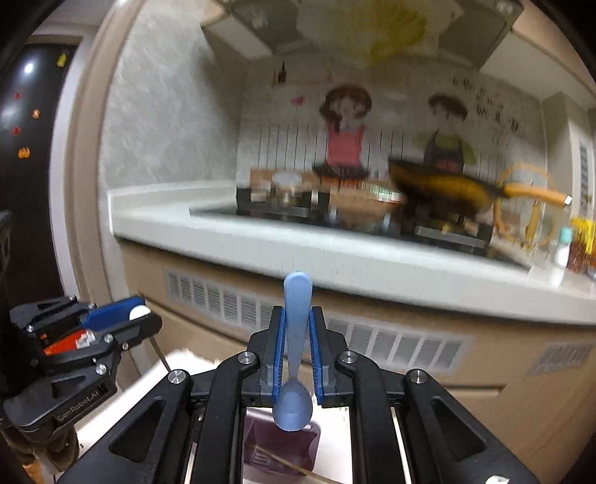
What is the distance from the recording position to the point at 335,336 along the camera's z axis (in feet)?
0.310

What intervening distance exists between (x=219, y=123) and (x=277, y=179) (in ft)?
1.112

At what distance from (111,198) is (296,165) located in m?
0.659

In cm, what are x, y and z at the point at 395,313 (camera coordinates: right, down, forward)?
(13.6, 8.5, 29.0)

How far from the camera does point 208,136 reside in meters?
0.744

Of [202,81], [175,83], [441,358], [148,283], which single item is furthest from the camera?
[202,81]

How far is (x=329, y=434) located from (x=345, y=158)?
0.826 meters

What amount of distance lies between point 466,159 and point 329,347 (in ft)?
2.937

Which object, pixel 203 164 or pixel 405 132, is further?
pixel 203 164

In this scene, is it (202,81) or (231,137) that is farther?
(231,137)

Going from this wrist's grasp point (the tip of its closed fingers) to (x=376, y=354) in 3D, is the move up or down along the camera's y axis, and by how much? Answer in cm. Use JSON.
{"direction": "down", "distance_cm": 12.0}

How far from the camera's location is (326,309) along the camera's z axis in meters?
0.323

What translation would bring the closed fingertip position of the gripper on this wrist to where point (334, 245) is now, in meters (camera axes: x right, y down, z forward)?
(0.044, -0.045, 0.145)

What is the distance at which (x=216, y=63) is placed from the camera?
0.630 m

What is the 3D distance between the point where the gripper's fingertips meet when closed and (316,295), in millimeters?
196

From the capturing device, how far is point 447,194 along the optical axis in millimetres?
380

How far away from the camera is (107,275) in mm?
465

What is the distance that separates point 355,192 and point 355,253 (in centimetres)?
60.1

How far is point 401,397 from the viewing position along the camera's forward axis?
0.061m

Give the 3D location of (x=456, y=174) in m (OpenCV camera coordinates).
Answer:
(0.306, -0.150, 0.347)

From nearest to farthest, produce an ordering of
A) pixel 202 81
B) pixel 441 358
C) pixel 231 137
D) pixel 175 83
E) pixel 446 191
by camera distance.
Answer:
pixel 441 358, pixel 446 191, pixel 175 83, pixel 202 81, pixel 231 137

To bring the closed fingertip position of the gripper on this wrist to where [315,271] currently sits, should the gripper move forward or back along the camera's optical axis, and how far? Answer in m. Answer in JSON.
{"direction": "forward", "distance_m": 0.158}

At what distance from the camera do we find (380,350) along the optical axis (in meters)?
0.310

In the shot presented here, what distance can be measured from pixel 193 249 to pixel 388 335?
1.079 ft

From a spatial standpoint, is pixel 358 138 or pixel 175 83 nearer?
pixel 175 83

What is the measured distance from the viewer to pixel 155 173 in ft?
1.873

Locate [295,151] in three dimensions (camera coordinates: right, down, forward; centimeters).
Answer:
(-0.5, -39.4, 83.4)
